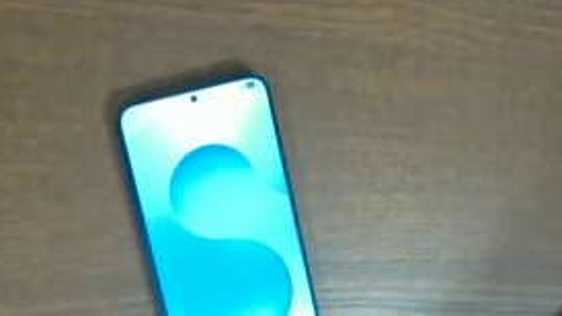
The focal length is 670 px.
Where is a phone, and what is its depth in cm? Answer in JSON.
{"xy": [202, 140], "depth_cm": 31.5}
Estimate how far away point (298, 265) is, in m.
0.331
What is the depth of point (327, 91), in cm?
34.3
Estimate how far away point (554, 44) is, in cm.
37.8
